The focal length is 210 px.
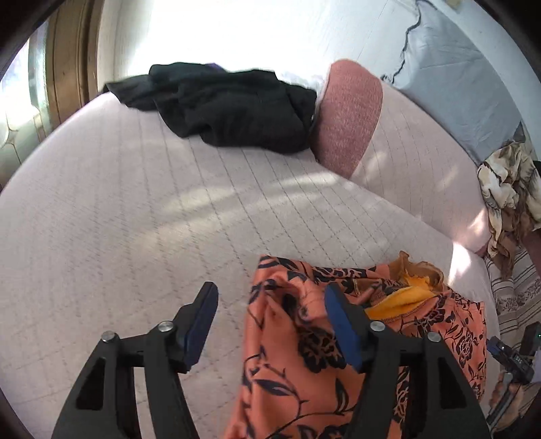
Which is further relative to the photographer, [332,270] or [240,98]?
[240,98]

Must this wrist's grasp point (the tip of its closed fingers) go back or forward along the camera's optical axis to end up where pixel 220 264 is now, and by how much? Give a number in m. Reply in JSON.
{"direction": "forward", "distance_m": 0.065}

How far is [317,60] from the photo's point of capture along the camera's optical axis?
47.5 centimetres

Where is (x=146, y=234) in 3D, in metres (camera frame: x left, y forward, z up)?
(0.125, 0.185, -0.003)

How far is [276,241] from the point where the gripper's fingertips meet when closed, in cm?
10.7

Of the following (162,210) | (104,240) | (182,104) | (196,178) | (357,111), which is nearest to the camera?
(104,240)

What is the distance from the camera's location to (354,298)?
0.204m

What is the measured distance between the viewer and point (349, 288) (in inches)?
8.31

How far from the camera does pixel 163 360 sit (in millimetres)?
53

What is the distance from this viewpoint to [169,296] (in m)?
0.161

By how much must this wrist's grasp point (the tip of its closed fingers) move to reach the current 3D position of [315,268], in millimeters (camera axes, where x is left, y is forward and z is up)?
(-49, 82, -4)

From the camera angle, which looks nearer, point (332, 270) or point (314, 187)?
point (332, 270)

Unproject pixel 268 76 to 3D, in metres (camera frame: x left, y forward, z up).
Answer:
(0.001, 0.304, 0.285)

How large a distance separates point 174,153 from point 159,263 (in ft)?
0.552

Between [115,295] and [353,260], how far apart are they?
0.276 meters

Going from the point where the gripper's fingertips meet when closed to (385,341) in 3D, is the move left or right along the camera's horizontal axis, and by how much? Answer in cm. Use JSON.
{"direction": "right", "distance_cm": 4.4}

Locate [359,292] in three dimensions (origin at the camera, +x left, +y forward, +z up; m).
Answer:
(-0.100, 0.210, -0.069)

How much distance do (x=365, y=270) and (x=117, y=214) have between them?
0.296 metres

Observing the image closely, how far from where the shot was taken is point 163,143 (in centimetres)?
26.4

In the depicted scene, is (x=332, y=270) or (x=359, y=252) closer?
(x=332, y=270)

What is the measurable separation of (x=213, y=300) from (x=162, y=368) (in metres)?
0.053

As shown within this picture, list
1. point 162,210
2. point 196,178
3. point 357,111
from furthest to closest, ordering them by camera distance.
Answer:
point 357,111
point 196,178
point 162,210

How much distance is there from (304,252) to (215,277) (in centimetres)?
10.6

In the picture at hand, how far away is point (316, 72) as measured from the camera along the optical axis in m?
0.503

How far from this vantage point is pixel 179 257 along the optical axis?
18.5cm

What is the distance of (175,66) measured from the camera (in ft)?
1.022

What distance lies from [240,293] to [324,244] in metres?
0.126
